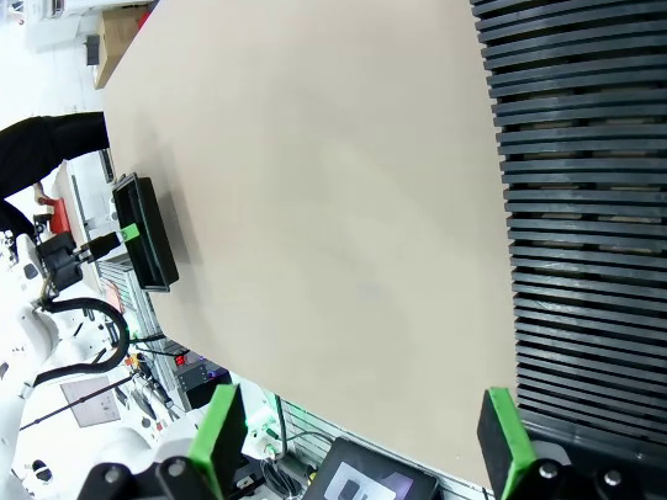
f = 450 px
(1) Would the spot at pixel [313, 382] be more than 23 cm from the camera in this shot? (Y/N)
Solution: Y
